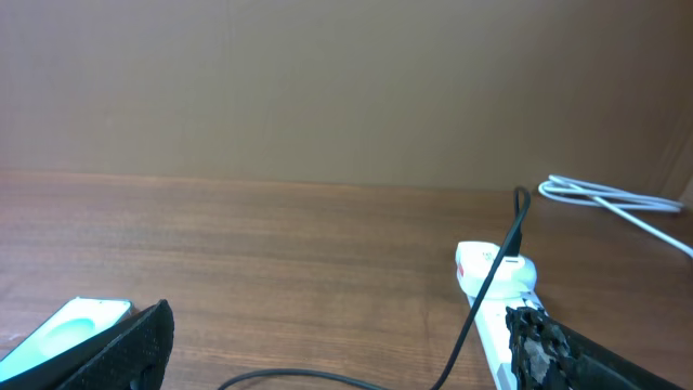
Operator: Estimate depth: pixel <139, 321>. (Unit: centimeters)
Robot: 8.0 cm
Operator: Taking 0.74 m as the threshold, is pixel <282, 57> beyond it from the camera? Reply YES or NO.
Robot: NO
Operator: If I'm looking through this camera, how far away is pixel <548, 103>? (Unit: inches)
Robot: 22.4 in
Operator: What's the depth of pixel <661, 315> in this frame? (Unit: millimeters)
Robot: 363 mm
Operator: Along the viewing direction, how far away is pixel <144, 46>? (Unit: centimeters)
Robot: 57.3 cm
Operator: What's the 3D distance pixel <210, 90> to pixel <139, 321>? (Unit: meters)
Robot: 0.586 m
